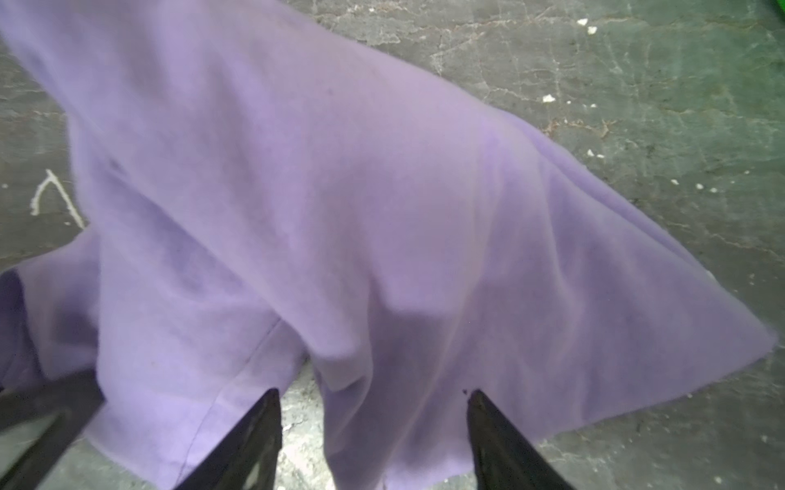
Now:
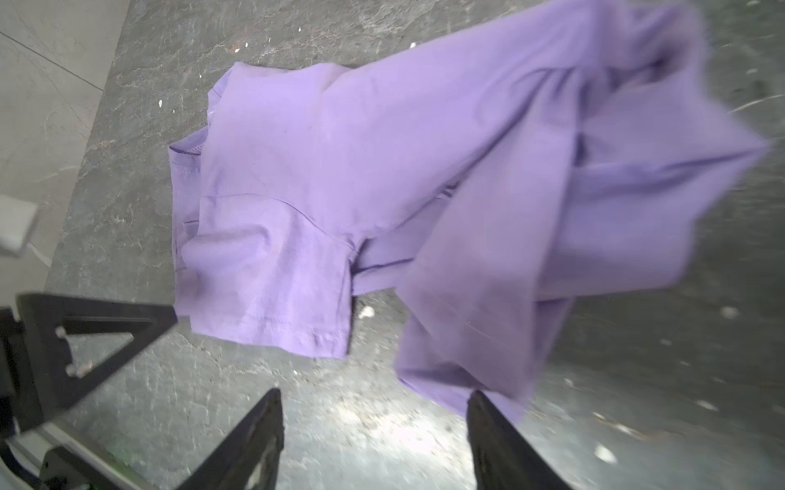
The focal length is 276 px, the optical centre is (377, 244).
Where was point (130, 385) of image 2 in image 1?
out of view
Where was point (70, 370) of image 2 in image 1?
moved
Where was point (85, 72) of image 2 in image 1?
out of view
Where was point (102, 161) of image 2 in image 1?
out of view
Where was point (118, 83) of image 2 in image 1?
out of view
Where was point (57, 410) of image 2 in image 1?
moved
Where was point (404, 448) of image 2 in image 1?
out of view
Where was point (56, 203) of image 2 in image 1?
out of view
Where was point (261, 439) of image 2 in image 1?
on the gripper
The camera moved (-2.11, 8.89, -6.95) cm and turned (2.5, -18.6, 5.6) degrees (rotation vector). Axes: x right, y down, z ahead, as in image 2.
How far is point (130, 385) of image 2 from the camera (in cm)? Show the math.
In image 1: out of view, so can't triangulate
Estimated depth ~ 28.8 cm
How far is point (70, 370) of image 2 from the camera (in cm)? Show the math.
In image 1: it moved, so can't triangulate
Estimated depth ~ 14.9 cm
